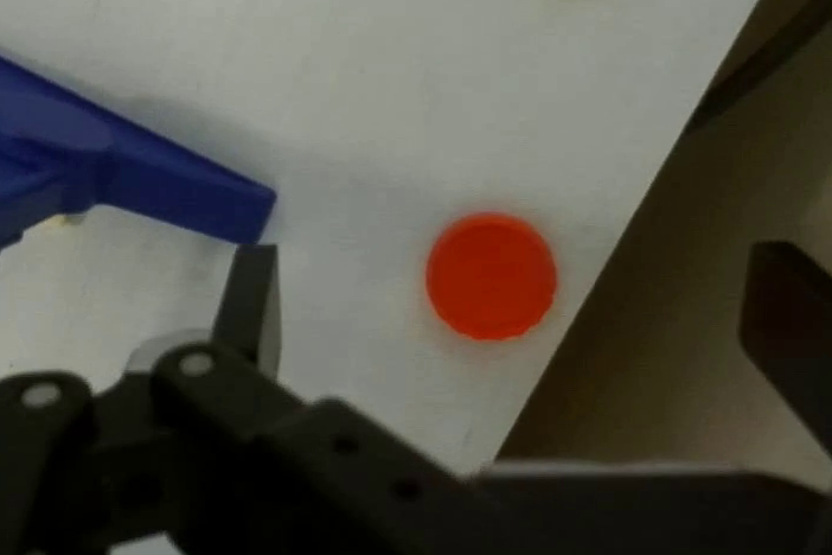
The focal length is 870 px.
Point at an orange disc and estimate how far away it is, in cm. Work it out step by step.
Location: (493, 279)
Opposite edges: (426, 276), (556, 276)
Apparent size = 556 - 426 = 130 px
Real size ≈ 3.2 cm
Depth = focal length × real size / apparent size = 870 × 3.2 / 130 = 21.4 cm
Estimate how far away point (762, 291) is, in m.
0.15
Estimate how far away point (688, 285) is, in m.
0.29
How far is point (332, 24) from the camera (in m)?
0.21
